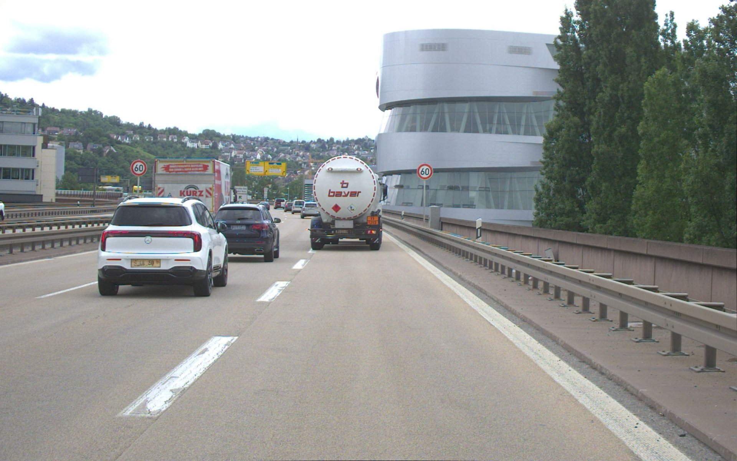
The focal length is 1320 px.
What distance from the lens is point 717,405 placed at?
9972 mm

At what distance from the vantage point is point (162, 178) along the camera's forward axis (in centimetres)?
5486

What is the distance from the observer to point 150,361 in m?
12.9

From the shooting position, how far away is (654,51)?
69.8 meters

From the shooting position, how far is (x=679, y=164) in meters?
60.6

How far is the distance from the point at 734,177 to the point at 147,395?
147 ft

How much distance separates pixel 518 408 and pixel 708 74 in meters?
52.2

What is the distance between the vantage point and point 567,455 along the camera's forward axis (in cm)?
825

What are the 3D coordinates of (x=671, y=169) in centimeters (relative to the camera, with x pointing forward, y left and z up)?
(6109, -1417, 260)

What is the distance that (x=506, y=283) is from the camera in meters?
26.0

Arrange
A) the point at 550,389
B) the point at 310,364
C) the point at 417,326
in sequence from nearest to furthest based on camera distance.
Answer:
the point at 550,389 < the point at 310,364 < the point at 417,326

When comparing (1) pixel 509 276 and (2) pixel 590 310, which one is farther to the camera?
(1) pixel 509 276

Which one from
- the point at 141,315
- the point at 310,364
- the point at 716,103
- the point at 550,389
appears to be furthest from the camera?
the point at 716,103

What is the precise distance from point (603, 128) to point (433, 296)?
51110mm

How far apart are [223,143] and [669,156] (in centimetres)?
2081

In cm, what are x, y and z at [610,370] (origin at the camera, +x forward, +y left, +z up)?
(1231, -229, -135)

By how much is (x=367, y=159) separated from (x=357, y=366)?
3338 cm

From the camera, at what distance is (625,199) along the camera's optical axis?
6965 centimetres

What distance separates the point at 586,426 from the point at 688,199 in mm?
52162

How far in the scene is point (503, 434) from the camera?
29.4ft

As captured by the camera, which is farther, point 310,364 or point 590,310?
point 590,310

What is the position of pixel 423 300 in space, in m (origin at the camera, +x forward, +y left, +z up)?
(22.31, -0.98, -1.25)

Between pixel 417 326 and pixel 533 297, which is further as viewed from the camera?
pixel 533 297
